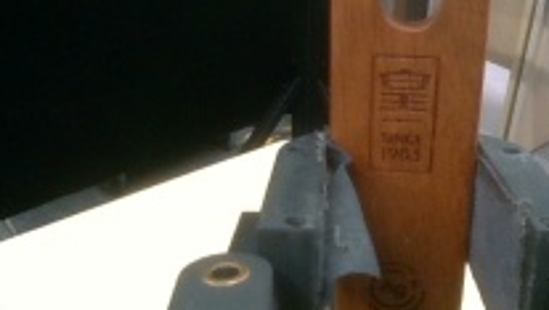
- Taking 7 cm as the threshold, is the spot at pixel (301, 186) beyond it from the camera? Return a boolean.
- true
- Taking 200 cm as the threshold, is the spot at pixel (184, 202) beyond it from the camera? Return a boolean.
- false
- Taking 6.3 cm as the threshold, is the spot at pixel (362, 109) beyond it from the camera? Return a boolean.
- true
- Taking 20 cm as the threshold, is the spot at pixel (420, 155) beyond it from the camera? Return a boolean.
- false
